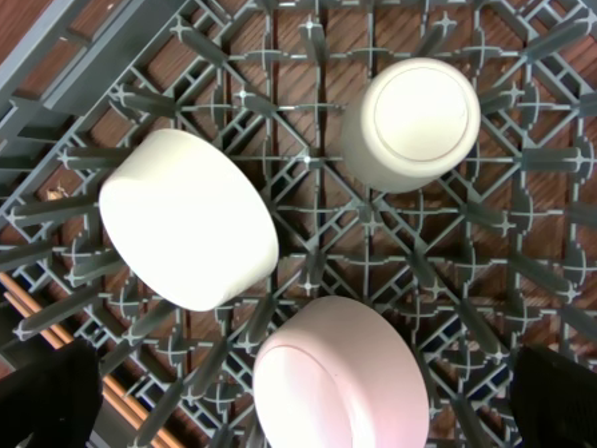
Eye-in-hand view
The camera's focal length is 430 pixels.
If this were one lens of a stereo pair, which would show the larger disparity between left and right images: the wooden stick located at (131, 405) or the white cup located at (188, 222)? Answer: the white cup
If the white cup located at (188, 222) and the wooden stick located at (131, 405) were lined up directly in front of the lens without changing how far each is from it, which would be at least partly hidden, the wooden stick located at (131, 405) or the white cup located at (188, 222)? Answer: the wooden stick
